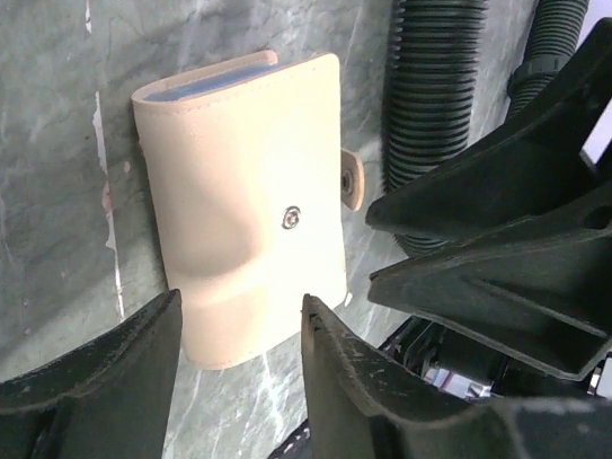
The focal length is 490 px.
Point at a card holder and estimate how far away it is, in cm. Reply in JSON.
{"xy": [237, 118], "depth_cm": 14.6}
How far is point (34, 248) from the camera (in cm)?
14.1
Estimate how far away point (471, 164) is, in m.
0.202
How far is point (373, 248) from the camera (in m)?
0.334
